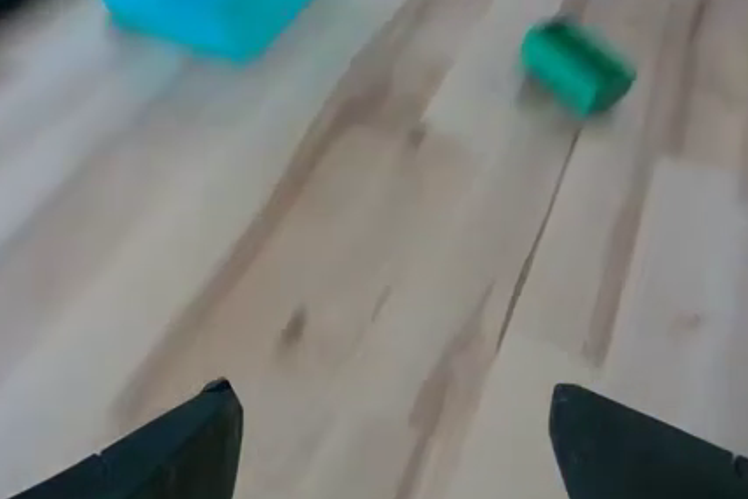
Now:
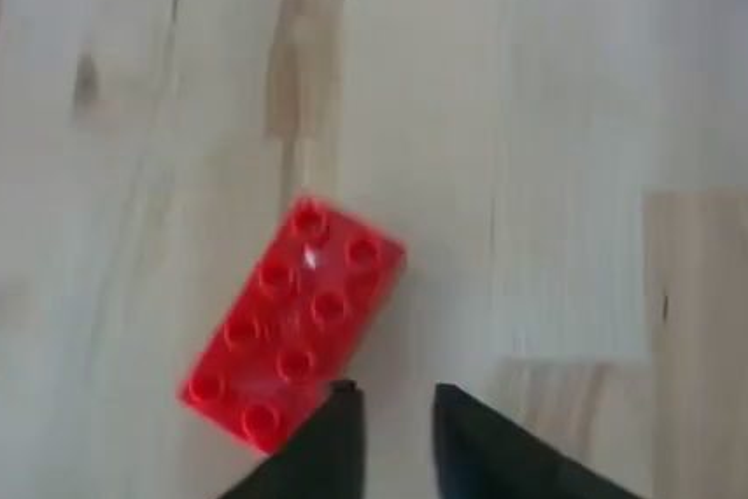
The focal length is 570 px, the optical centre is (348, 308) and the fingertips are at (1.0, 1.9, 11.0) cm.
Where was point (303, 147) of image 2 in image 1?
[433, 447]
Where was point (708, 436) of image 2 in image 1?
out of view
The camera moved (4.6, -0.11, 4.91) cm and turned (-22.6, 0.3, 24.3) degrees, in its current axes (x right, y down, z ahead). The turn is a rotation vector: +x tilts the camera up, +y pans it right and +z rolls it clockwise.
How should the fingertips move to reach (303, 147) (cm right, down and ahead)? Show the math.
Same point in image 1: (433, 447)
Lens distortion: small
Without the rotation = (433, 447) rotated by (22.6, -0.3, -24.3) degrees = (432, 179)
Disparity in x = 432 - 303 = 129 px
Pixels from centre = 432 - 348 = 84 px
Depth = (focal length · move right - pixels from centre · move ahead) / disparity = (570 · 4.6 - 84 · 4.91) / 129 = (2622 - 412.44) / 129 = 2209.56 / 129 = 17.1 cm
Right of the camera = (x - centre x) · depth / focal length = (303 - 348) · 17.1 / 570 = -1.4 cm
Down from the camera = (y - centre y) · depth / focal length = (147 - 308) · 17.1 / 570 = -4.8 cm
Offset = (right, down, depth) - fingertips = (-1.4, -4.8, 17.1) - (1.0, 1.9, 11.0) = (-2.4, -6.7, 6.1) cm
Would closing now pinch that exact spot? no
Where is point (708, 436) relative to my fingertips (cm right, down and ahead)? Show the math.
Same point in image 1: out of view, so can't triangulate
Estimated depth ≈ 14.9 cm
Right of the camera = (x - centre x) · depth / focal length = (708 - 348) · 14.9 / 570 = 9.4 cm
Down from the camera = (y - centre y) · depth / focal length = (436 - 308) · 14.9 / 570 = 3.3 cm
Offset = (right, down, depth) - fingertips = (9.4, 3.3, 14.9) - (1.0, 1.9, 11.0) = (8.4, 1.4, 3.9) cm
Would closing now pinch that exact spot? no
